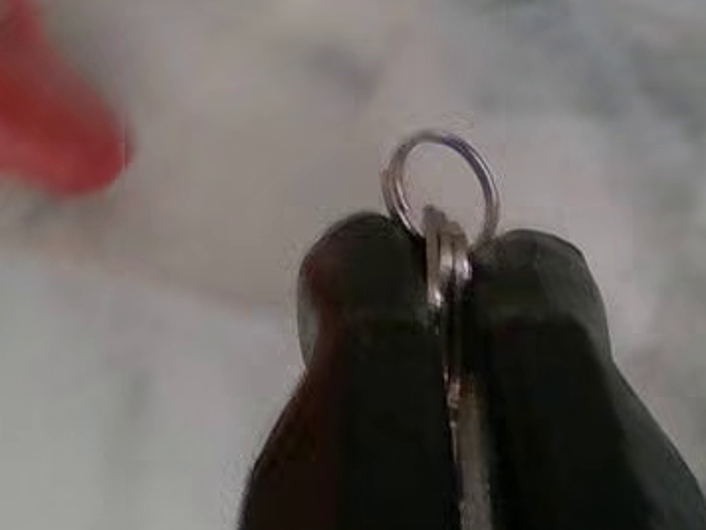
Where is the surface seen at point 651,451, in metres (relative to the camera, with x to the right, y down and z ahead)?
(0.023, 0.015, 0.063)

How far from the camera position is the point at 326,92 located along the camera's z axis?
64.6cm

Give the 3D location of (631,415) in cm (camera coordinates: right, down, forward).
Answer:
(2.3, 1.2, 6.5)

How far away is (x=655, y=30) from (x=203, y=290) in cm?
42.1

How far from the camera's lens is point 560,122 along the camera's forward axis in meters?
0.64

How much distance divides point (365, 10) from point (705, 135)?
29.4 cm

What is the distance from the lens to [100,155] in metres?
0.61

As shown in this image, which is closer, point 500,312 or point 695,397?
point 500,312

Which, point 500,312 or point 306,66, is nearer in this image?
point 500,312

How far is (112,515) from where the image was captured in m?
0.64

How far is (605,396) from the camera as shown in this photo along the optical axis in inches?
2.57

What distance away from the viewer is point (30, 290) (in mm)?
647

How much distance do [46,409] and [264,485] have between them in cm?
62.8

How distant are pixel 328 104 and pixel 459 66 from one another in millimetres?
109

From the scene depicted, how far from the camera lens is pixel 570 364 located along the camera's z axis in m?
0.07

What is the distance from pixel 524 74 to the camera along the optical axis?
63.7 centimetres

